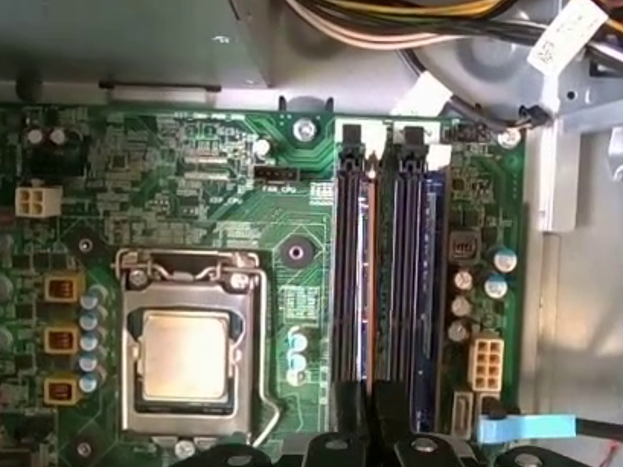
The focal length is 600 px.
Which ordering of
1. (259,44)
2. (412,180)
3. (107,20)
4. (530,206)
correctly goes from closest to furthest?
(107,20), (259,44), (412,180), (530,206)

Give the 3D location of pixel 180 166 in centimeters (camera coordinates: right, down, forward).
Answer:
(-4.6, -2.4, 21.3)

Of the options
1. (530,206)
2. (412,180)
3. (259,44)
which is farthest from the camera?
(530,206)

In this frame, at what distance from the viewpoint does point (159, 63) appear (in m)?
0.176

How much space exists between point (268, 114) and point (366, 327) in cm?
8.1

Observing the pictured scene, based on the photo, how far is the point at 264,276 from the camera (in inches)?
8.42

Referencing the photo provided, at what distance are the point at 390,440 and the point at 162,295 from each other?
0.373 ft

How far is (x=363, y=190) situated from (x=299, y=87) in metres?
0.049

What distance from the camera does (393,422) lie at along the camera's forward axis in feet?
0.438

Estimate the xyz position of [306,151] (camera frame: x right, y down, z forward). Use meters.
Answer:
(-0.002, -0.029, 0.212)

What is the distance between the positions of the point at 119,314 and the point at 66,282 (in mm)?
21

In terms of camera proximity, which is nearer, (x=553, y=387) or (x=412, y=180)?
(x=412, y=180)

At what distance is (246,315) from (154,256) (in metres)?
0.038

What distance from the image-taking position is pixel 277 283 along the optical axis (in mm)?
216

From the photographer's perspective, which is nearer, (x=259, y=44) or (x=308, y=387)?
(x=259, y=44)

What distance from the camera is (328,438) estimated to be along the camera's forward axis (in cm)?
12.4

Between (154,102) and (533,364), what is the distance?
6.78 inches

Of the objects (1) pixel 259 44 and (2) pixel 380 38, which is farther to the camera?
(2) pixel 380 38

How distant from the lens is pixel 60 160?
212mm

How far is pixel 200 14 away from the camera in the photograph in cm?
12.3

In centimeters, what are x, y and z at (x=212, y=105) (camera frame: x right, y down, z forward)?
(-3.5, -4.6, 21.6)

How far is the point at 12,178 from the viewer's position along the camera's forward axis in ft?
0.700

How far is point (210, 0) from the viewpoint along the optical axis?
0.370ft
